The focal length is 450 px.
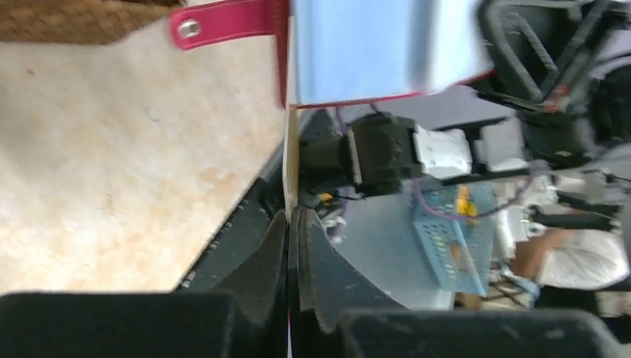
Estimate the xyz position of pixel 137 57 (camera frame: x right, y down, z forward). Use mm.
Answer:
(-150, -102, 367)

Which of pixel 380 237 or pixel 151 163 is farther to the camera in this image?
pixel 380 237

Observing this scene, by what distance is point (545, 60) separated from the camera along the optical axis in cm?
28.8

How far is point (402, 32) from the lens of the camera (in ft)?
0.76

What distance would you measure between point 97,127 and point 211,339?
331 mm

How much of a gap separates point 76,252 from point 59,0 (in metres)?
0.17

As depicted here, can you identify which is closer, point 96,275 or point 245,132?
point 96,275

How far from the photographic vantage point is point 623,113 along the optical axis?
344mm

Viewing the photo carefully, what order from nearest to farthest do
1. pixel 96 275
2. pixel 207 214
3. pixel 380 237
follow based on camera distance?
pixel 96 275 < pixel 207 214 < pixel 380 237

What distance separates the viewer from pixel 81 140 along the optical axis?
315mm

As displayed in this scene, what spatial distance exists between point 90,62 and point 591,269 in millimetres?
1543

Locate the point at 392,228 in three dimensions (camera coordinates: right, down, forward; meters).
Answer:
(0.129, 0.084, 0.772)

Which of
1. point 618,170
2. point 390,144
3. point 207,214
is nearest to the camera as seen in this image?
point 207,214

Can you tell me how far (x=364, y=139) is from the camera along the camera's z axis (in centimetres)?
47.2

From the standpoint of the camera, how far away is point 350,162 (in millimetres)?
505

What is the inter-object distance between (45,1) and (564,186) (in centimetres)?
138.2

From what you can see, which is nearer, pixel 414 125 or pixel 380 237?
pixel 414 125

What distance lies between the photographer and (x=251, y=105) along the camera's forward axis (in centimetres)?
49.3

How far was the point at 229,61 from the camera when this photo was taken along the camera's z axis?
46.9 centimetres

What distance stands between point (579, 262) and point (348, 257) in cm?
112.0

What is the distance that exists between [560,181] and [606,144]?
1036mm

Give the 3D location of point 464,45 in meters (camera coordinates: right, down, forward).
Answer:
(0.084, -0.075, 0.252)

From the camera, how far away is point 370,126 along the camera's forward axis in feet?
1.54
